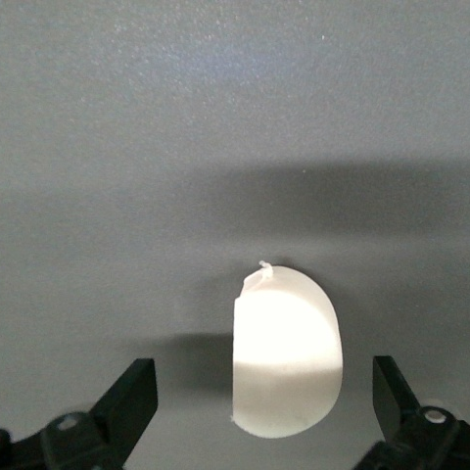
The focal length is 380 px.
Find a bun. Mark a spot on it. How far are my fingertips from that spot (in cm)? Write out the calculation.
Where the fingertips would meet: at (266, 382), depth ≈ 16.4 cm
Bun: at (287, 359), depth ≈ 13.5 cm
Ahead = object depth − fingertip depth = 13.5 − 16.4 = -2.9 cm
Right of the fingertips ≈ 0.9 cm
Down from the fingertips ≈ -1.9 cm
Distance = √(ahead² + right² + down²) = √((-2.9)² + 0.9² + (-1.9)²) = 3.6 cm
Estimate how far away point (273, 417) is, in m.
0.139
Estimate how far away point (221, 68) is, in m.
0.140
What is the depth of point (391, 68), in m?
0.139
